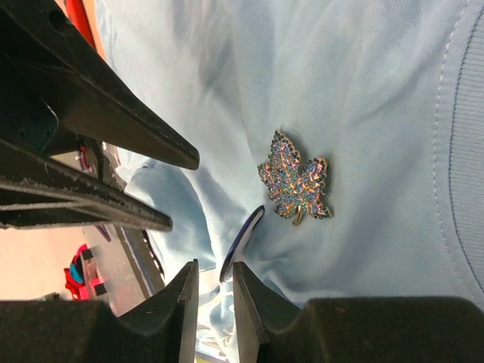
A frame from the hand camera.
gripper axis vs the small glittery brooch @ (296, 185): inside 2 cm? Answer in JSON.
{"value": false}
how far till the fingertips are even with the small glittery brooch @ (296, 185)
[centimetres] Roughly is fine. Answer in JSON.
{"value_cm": 2}
